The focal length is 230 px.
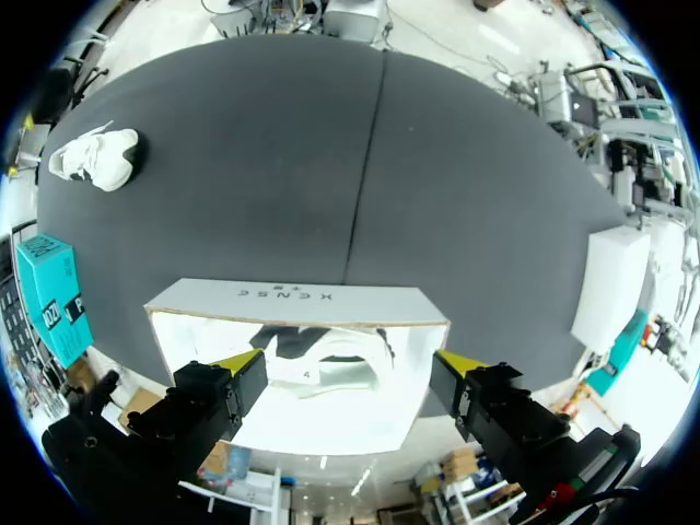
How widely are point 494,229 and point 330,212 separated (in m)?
0.26

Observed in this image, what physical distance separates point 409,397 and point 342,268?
8.88 inches

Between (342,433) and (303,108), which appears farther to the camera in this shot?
(342,433)

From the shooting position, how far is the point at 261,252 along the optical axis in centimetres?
29.7

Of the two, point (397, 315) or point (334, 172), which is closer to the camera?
point (397, 315)

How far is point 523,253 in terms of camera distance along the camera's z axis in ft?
1.11

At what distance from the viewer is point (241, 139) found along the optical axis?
24.8cm

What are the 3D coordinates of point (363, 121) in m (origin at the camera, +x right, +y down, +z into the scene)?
(0.015, -0.192, 0.258)

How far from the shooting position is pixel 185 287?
266mm

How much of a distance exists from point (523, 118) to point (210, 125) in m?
0.51

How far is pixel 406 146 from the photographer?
0.27m

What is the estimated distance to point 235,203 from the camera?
274mm

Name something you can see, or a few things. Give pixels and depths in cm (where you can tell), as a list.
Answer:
- pale cream lace-up shoe (328, 362)
- open white rectangular cardboard shoebox (290, 299): 26.9 cm
- black cloth-covered worktop (439, 174): 28.7 cm

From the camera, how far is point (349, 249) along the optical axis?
0.31 meters

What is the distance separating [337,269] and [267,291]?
99 mm

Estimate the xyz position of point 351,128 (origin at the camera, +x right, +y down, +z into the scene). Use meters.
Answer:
(-0.001, -0.182, 0.260)

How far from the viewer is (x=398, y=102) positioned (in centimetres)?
25.1
